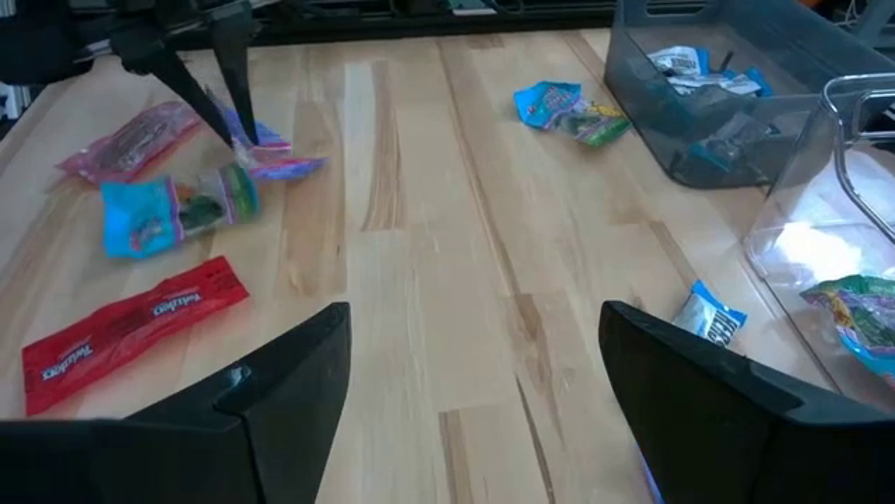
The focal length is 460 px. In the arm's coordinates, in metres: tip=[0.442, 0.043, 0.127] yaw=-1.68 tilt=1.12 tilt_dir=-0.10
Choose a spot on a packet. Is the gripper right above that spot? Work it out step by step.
Packet: at (79, 354)
Going straight down, the gripper lands at: (473, 491)
Offset right in the image: about -0.204 m
Offset up in the image: about 0.060 m
Image right, in the arm's axes = (cos(yaw), sin(yaw)) = (cos(-1.68), sin(-1.68)) = (-0.109, -0.994)
Image up, in the arm's axes = (-sin(yaw), cos(yaw)) = (0.994, -0.109)
Move = offset right * image right + offset up * image up = -0.204 * (-0.109, -0.994) + 0.060 * (0.994, -0.109) = (0.082, 0.196) m
Target = tip + move = (0.442, 0.043) + (0.082, 0.196) = (0.524, 0.239) m
Length of the move = sqrt(0.082^2 + 0.196^2) = 0.212 m
Lined up (within 0.02 m)? 0.212 >= 0.02, so no
